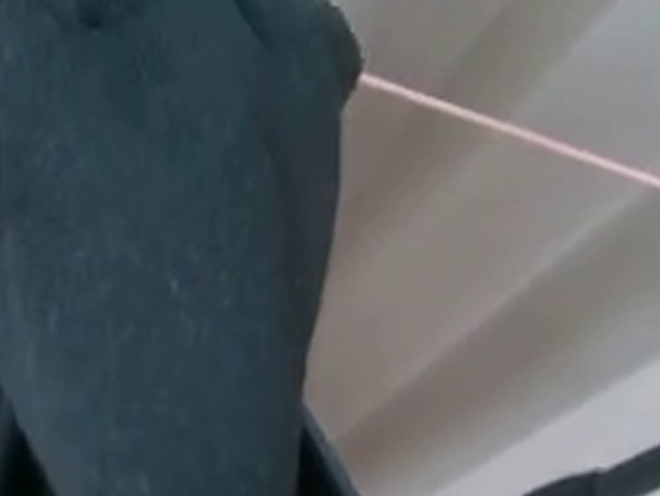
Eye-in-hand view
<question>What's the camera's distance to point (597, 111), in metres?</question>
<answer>~0.783 metres</answer>
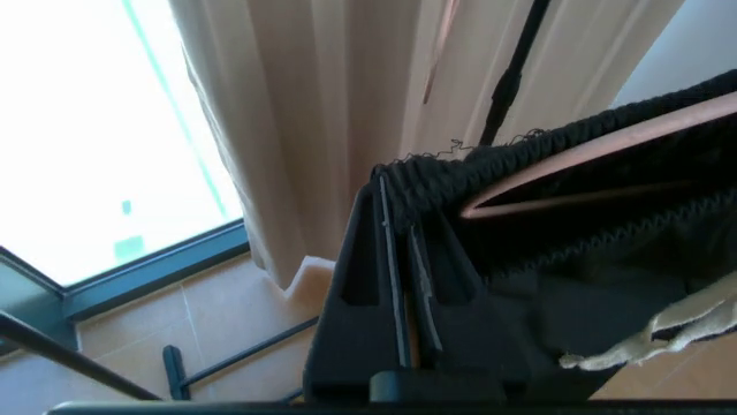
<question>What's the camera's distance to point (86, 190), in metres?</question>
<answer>~0.906 metres</answer>
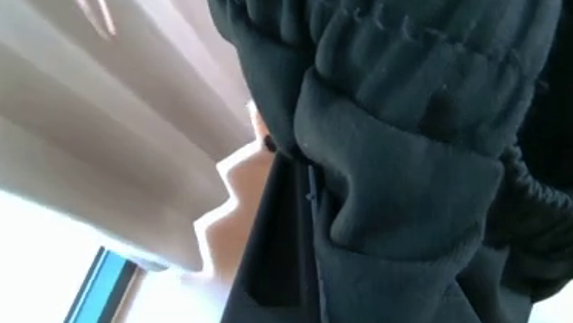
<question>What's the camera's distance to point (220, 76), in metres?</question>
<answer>~1.136 metres</answer>
